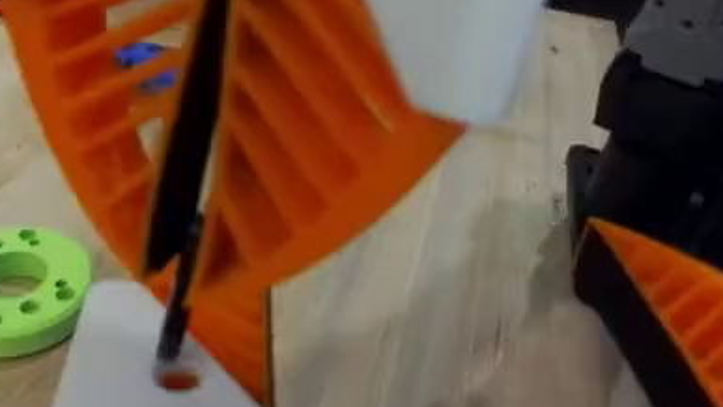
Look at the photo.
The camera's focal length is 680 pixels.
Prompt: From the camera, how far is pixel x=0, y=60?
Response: 23.0in

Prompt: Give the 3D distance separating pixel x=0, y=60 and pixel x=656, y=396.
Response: 23.3in

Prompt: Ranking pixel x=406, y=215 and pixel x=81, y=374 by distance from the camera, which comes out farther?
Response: Pixel x=406, y=215

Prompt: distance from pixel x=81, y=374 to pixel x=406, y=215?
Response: 15.5in

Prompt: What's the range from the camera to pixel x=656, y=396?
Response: 7.8in

